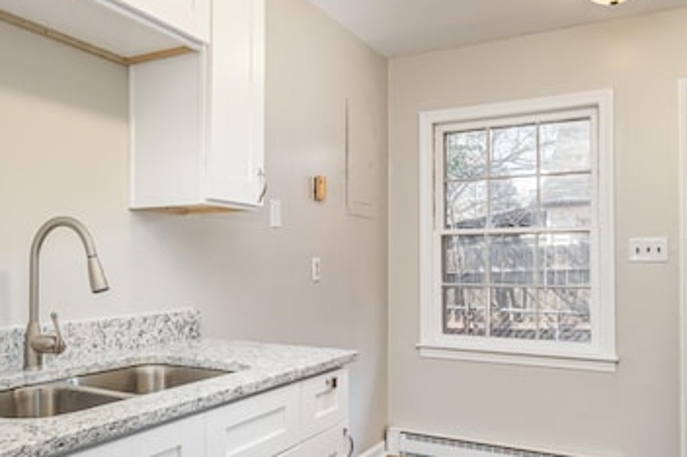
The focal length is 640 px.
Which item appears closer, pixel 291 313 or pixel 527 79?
pixel 291 313

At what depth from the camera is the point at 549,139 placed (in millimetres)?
3782

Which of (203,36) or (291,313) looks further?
(291,313)

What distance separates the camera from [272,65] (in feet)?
9.29

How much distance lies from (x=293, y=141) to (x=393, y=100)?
130cm

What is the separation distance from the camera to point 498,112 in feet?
12.6

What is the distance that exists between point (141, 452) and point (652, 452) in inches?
121

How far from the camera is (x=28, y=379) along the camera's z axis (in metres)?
1.47

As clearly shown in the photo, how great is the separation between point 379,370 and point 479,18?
2027 mm

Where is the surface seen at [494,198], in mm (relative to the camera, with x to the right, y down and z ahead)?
(859, -169, 3884)

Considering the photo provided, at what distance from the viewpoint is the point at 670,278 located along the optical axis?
345 cm

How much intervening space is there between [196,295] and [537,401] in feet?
7.33

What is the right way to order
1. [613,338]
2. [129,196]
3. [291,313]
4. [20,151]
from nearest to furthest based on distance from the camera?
1. [20,151]
2. [129,196]
3. [291,313]
4. [613,338]

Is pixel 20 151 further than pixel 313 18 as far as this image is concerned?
No

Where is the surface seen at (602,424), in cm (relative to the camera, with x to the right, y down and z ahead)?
(135, 105, 355)

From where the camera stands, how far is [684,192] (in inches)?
135

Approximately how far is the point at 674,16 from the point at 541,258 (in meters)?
1.36

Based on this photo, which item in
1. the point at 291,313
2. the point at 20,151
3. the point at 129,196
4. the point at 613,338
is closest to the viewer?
the point at 20,151

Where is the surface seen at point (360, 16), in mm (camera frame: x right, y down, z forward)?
(69, -1087, 3398)

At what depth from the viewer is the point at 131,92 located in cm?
204

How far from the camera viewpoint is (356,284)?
3.60m

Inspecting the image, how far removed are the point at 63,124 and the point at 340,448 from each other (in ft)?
4.24

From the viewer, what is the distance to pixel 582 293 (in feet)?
12.1
